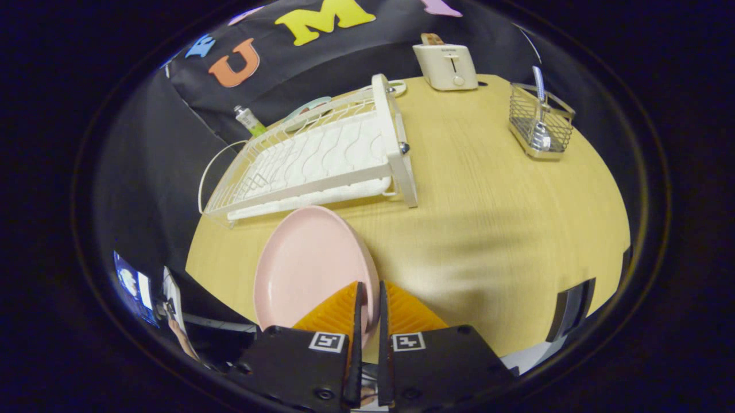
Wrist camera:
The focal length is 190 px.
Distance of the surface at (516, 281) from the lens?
12.6 centimetres
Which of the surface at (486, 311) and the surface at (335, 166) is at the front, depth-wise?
the surface at (486, 311)
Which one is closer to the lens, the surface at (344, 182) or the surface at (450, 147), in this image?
the surface at (344, 182)
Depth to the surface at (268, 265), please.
22.3 centimetres
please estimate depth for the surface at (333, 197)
22.4 centimetres
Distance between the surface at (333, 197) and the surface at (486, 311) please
22.5 centimetres
